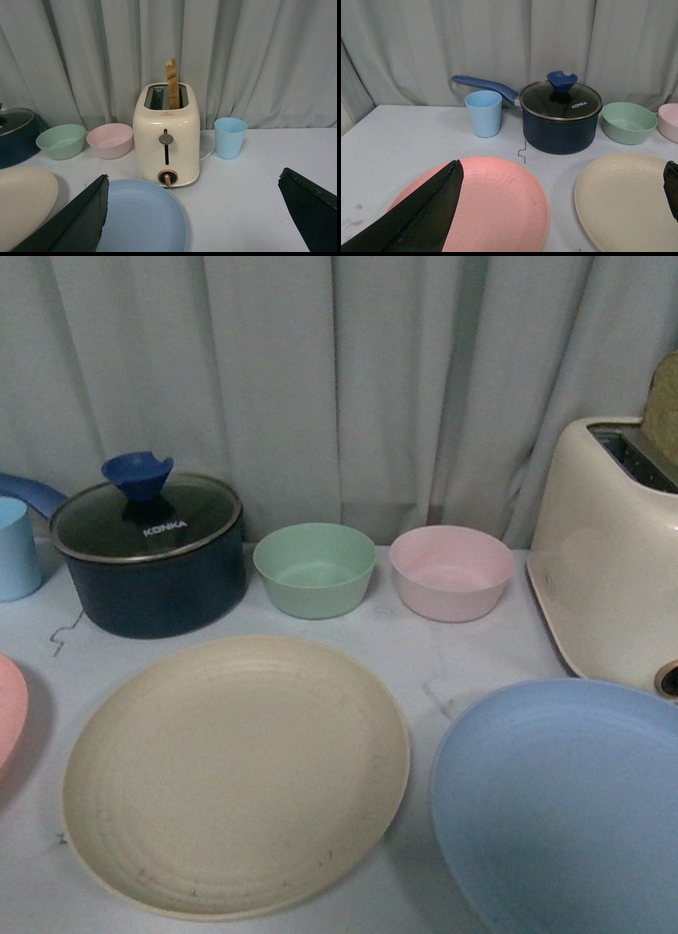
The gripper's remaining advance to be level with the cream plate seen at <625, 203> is 187 millimeters.
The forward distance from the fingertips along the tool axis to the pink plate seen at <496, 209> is 179 millimeters.
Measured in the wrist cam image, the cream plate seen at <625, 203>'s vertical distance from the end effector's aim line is 254 millimeters down.
